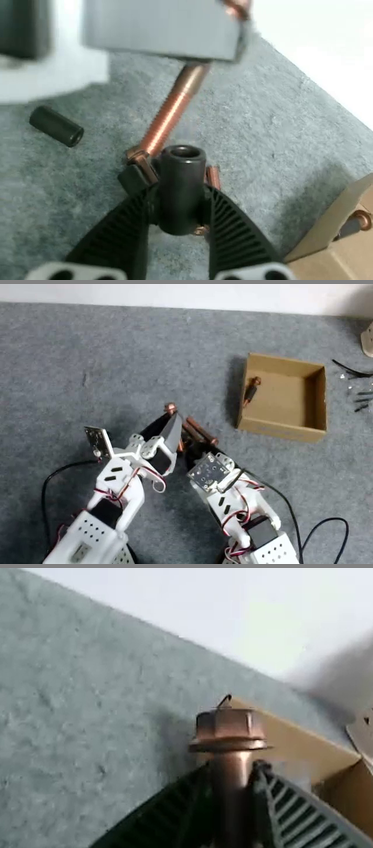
Depth of the copper bolt at (x=227, y=732) from the viewer?
~11.0 cm

Which sits in front relative to the camera, point (x=26, y=794) or point (x=365, y=577)?
point (x=26, y=794)

What is the distance between the camera and point (x=200, y=592)?
~49.1 cm

Compute the norm of the vector from the copper bolt at (x=227, y=732) to point (x=142, y=742).
~23.7 cm

Would you say point (x=243, y=774) is behind point (x=211, y=576), depth-wise, from the camera's view?
no

